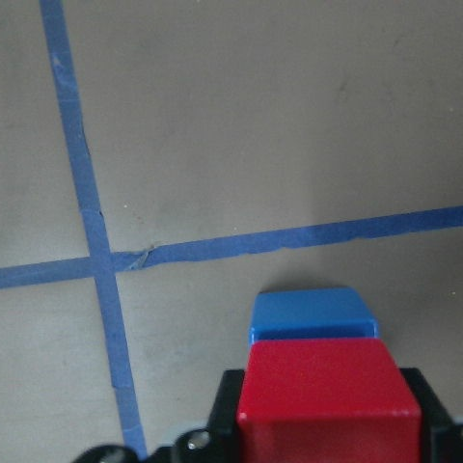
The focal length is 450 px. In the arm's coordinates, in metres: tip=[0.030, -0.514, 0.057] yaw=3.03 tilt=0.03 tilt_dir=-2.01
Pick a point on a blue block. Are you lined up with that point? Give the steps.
Blue block: at (313, 313)
Spot straight below the gripper: (321, 396)
Gap right in the image ≈ -0.002 m
Gap up in the image ≈ 0.024 m
Image right, in the arm's axes = (cos(yaw), sin(yaw)) = (cos(3.03), sin(3.03)) = (-0.994, 0.111)
Image up, in the arm's axes = (-sin(yaw), cos(yaw)) = (-0.111, -0.994)
Move = gap right × image right + gap up × image up = -0.002 × (-0.994, 0.111) + 0.024 × (-0.111, -0.994) = (-0.001, -0.024) m
Target = tip + move = (0.030, -0.514) + (-0.001, -0.024) = (0.029, -0.538) m
Length of the move = √((-0.001)² + (-0.024)²) = 0.024 m
Lined up (within 0.02 m)? 0.024 ≥ 0.02, so no
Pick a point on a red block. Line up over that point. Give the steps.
Red block: at (324, 395)
Spot straight below the gripper: (321, 396)
Gap right in the image ≈ -0.002 m
Gap up in the image ≈ 0.016 m
Image right, in the arm's axes = (cos(yaw), sin(yaw)) = (cos(3.03), sin(3.03)) = (-0.994, 0.111)
Image up, in the arm's axes = (-sin(yaw), cos(yaw)) = (-0.111, -0.994)
Move = gap right × image right + gap up × image up = -0.002 × (-0.994, 0.111) + 0.016 × (-0.111, -0.994) = (0.000, -0.016) m
Target = tip + move = (0.030, -0.514) + (0.000, -0.016) = (0.030, -0.530) m
Length of the move = √(0.000² + (-0.016)²) = 0.016 m
Lined up already (within 0.02 m)? 0.016 < 0.02, so yes
